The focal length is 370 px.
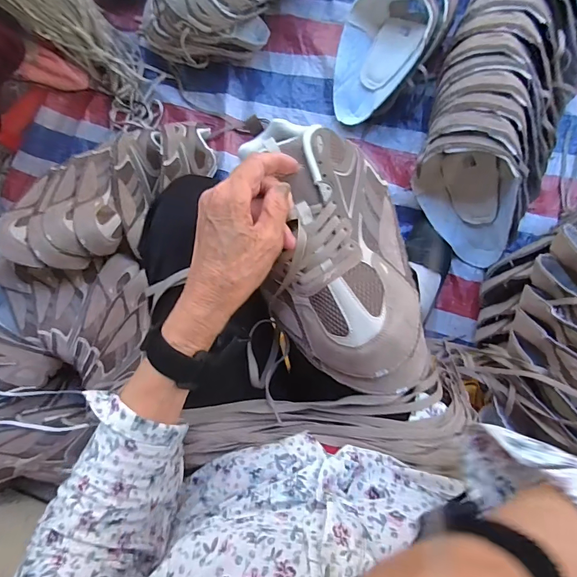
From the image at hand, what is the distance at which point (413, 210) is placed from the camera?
2.545ft

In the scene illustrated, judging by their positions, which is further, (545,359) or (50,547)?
(545,359)

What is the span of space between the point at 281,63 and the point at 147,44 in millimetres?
336

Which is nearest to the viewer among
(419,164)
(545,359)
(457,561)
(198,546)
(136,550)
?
(457,561)

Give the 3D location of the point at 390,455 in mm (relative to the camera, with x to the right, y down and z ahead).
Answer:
(90, 147, 334)

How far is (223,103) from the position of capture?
835 millimetres

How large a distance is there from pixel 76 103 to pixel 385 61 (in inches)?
27.93

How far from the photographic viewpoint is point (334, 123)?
30.98 inches

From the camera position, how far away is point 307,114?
807 mm

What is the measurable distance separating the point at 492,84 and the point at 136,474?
72.2cm

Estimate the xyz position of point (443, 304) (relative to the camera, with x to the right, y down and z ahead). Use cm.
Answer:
(31.9, 3.2, 76.7)

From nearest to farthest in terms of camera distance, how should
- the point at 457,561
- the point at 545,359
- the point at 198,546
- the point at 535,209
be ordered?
1. the point at 457,561
2. the point at 198,546
3. the point at 545,359
4. the point at 535,209

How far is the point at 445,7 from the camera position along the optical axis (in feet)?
2.065

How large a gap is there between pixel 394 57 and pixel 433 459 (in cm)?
74.3

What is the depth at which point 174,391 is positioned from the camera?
11.46 inches

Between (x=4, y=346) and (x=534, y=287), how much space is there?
3.002 feet

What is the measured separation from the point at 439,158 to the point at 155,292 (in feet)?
1.946

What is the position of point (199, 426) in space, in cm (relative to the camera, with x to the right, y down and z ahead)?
(-8.6, 13.3, 36.1)

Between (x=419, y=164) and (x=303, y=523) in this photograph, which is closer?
(x=303, y=523)

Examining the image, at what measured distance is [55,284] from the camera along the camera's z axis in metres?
0.742

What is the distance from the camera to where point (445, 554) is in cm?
14.5

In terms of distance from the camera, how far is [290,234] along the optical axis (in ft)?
1.033
